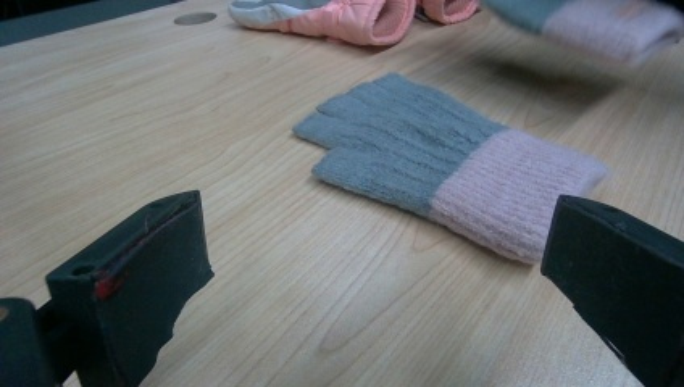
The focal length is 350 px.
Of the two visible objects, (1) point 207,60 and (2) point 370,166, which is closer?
(2) point 370,166

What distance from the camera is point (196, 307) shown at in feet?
0.450

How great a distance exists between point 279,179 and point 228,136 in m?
0.060

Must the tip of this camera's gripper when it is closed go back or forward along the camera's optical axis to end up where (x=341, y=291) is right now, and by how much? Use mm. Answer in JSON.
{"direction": "forward", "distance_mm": 27}

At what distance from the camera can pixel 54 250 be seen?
16.0 cm

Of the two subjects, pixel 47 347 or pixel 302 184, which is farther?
pixel 302 184

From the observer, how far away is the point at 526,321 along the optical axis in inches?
5.07

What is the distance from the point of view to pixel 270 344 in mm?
125

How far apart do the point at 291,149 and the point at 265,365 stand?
0.419ft

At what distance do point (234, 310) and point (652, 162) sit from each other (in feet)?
0.761

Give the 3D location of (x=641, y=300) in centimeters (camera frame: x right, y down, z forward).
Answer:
(5.7, 2.0, 6.6)

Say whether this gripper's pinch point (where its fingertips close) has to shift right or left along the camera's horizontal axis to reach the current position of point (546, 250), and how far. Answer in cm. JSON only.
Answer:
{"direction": "right", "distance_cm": 4.3}

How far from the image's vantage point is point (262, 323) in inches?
5.18

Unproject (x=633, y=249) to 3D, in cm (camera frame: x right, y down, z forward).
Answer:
(5.6, 1.1, 6.7)

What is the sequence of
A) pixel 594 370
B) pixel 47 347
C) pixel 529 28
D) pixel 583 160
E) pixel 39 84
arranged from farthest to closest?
pixel 39 84 → pixel 529 28 → pixel 583 160 → pixel 594 370 → pixel 47 347

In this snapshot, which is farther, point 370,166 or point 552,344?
point 370,166

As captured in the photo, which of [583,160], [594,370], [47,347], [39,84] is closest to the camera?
[47,347]

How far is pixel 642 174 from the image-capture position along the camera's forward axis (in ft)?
0.611

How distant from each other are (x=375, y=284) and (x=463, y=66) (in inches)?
8.85

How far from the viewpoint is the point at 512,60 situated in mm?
300

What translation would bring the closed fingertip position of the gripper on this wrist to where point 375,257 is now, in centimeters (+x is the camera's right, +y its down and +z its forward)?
(0.5, 2.0, 3.9)

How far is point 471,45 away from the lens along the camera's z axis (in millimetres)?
326

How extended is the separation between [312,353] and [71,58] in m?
0.381

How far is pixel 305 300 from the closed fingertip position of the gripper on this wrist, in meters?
0.049

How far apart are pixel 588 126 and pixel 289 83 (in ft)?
0.698

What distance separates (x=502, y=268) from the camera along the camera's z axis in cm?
14.6

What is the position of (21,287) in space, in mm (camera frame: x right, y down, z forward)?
(-134, 39, 145)
